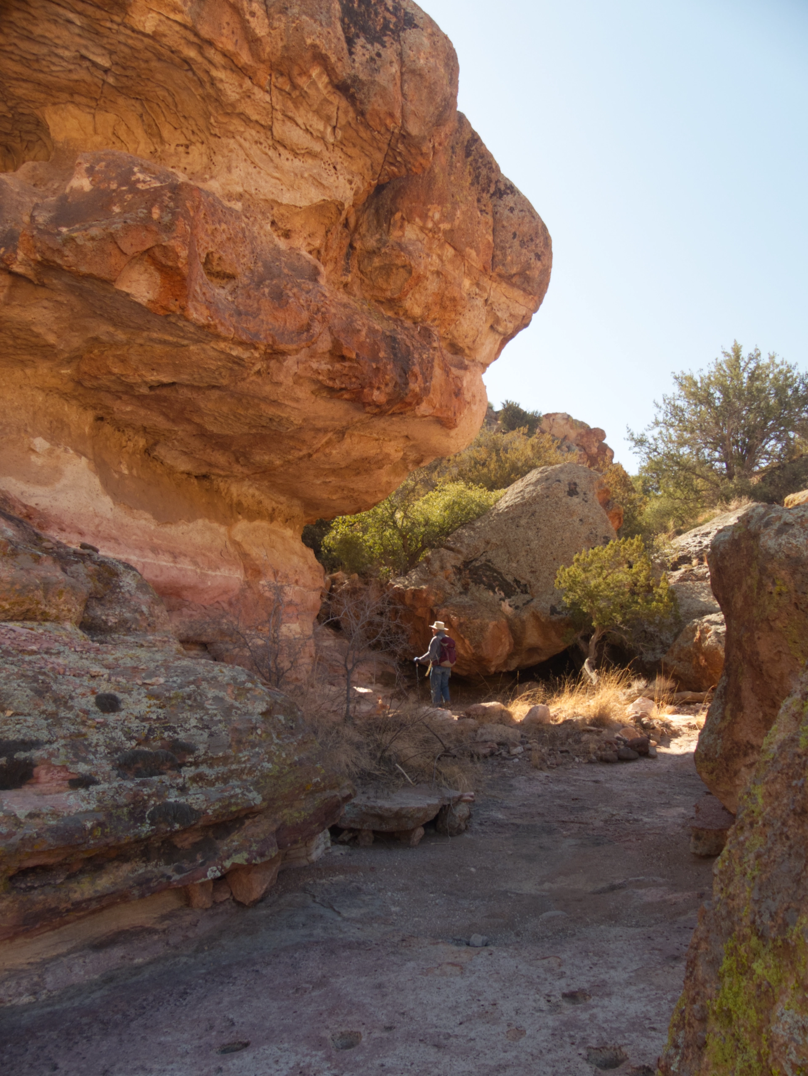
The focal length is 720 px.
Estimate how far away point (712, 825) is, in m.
4.160
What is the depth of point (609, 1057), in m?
2.117
